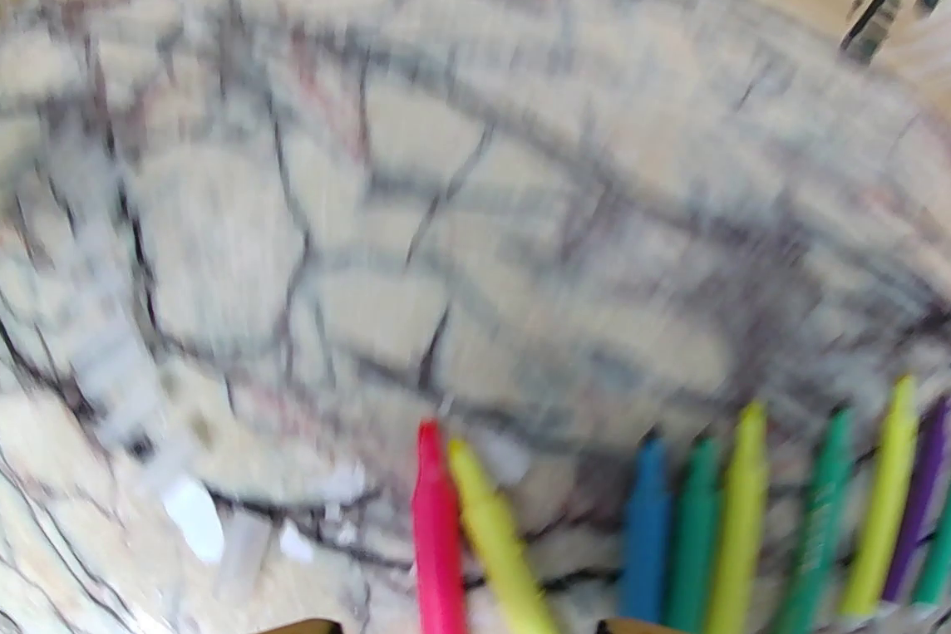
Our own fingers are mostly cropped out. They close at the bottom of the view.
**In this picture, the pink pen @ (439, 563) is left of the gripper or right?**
left

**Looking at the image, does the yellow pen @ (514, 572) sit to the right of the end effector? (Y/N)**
Y

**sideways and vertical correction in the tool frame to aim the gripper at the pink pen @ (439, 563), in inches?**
0.5 in left / 2.6 in down

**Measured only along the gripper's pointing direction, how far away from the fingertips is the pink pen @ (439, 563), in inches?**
roughly 2.5 in

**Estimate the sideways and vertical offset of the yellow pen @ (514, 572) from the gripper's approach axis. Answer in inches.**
0.5 in right / 2.7 in down

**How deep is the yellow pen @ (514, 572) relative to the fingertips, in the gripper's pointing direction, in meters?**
roughly 0.061 m

